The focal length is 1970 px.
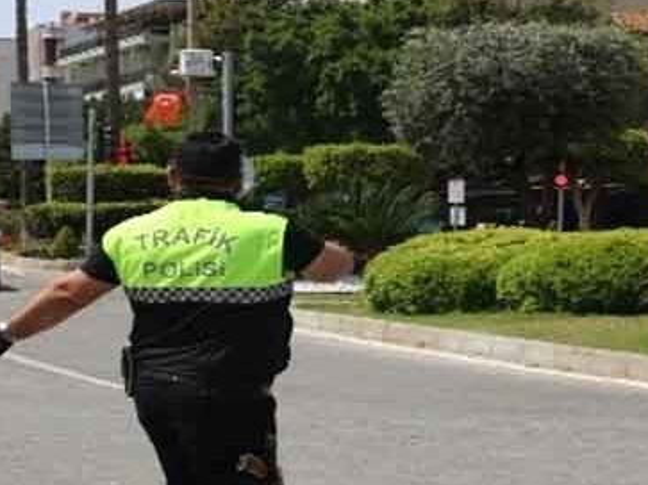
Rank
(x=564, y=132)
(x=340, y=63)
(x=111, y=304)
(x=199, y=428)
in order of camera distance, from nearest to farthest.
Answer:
1. (x=199, y=428)
2. (x=111, y=304)
3. (x=564, y=132)
4. (x=340, y=63)

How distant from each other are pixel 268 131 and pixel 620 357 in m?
47.8

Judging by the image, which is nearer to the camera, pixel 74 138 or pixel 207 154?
pixel 207 154

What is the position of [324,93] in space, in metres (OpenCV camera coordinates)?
(0.00, -4.78, 63.48)

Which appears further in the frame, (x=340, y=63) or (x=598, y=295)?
(x=340, y=63)

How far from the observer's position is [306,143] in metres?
65.1

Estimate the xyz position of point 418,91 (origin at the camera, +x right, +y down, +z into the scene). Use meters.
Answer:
(2.31, -3.69, 48.51)

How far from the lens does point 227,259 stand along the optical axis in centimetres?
598

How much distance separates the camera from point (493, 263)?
79.6 ft

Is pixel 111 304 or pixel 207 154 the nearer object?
pixel 207 154

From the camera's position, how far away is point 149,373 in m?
6.03

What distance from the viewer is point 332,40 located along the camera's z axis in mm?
63695

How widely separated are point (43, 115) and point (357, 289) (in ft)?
62.1

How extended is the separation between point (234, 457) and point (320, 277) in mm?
619

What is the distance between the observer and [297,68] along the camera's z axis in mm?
64735

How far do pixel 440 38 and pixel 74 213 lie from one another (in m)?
10.1

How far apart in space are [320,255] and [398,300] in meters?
18.6

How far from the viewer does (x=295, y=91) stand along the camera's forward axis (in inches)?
2563

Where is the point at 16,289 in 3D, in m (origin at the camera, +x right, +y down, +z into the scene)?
(-5.54, 0.85, 35.44)

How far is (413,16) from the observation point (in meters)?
64.0

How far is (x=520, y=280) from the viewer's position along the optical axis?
22913 millimetres

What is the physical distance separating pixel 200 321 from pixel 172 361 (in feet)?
0.49

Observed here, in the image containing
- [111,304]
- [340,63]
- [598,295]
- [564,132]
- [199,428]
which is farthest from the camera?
[340,63]
